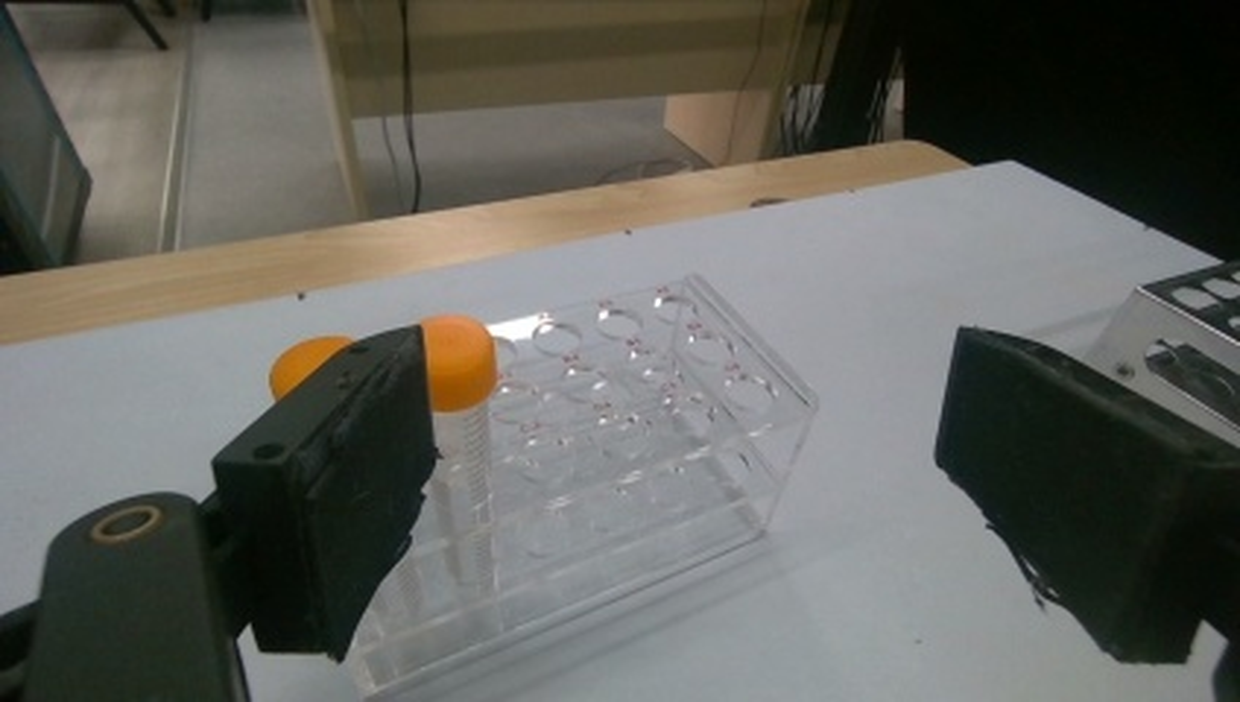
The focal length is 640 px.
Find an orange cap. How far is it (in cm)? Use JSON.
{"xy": [463, 372], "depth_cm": 13.5}
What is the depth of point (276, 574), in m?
0.066
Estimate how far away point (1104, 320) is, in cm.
38.8
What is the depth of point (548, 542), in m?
0.187
